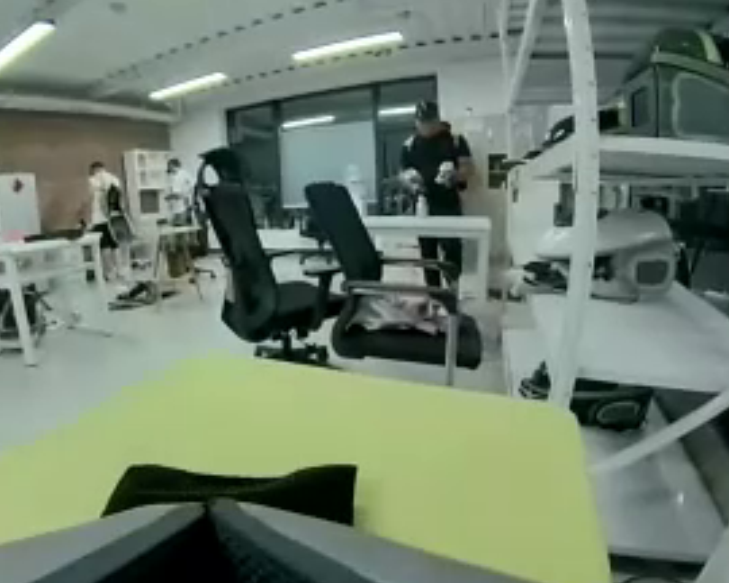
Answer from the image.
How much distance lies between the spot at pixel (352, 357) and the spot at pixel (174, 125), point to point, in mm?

5278 mm

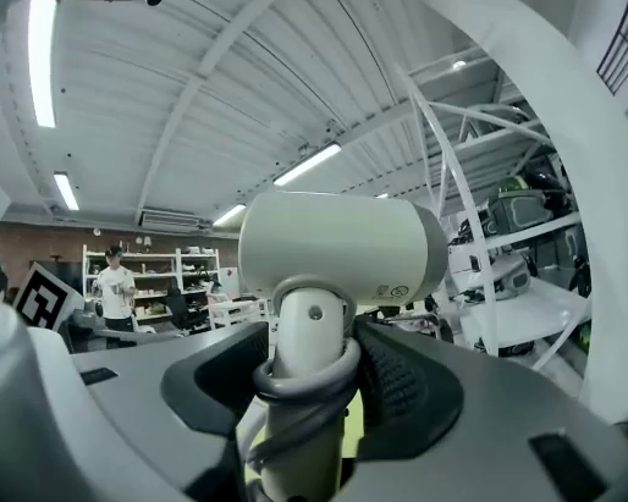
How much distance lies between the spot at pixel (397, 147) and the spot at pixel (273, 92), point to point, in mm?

2363 mm

